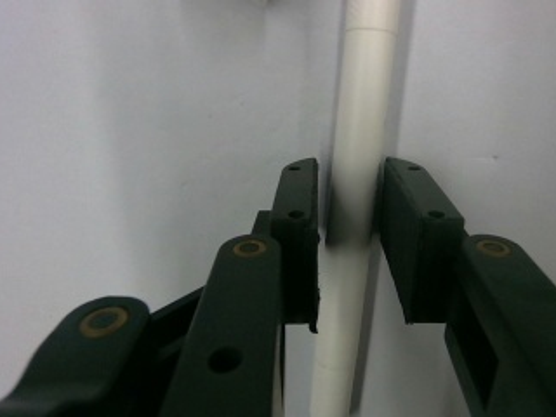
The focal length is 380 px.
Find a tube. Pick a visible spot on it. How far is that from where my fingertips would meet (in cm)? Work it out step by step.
Where the fingertips would meet: at (358, 215), depth ≈ 11.2 cm
Tube: at (372, 18), depth ≈ 8.8 cm
Ahead = object depth - fingertip depth = 8.8 - 11.2 = -2.4 cm
Right of the fingertips ≈ 0.1 cm
Down from the fingertips ≈ -4.7 cm
Distance = √(ahead² + right² + down²) = √((-2.4)² + 0.1² + (-4.7)²) = 5.3 cm
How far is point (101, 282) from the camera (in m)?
0.129
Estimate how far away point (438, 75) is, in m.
0.098
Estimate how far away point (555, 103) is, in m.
0.096
